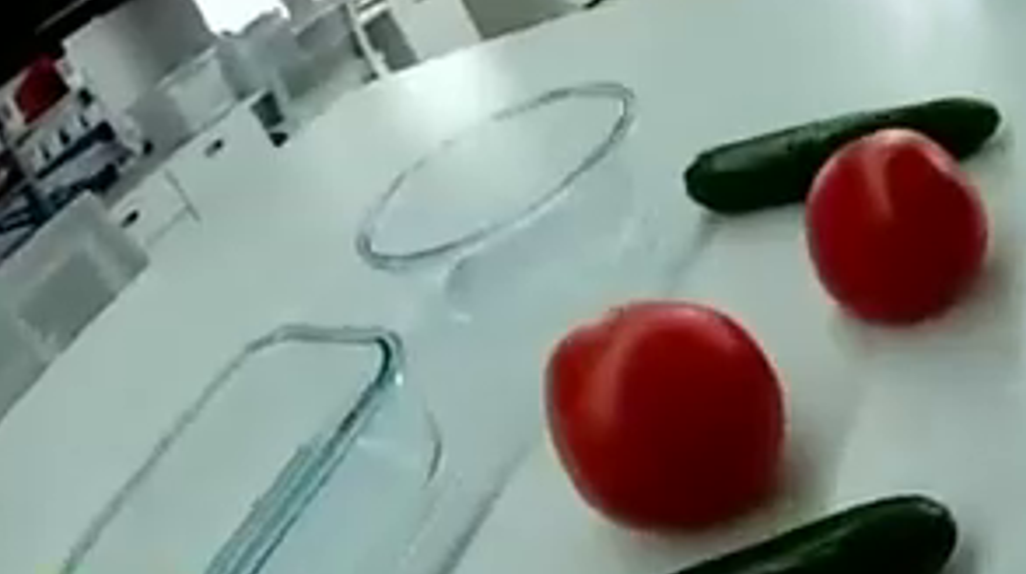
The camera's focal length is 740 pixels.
- estimated width of the large tomato at (660, 386): 69 mm
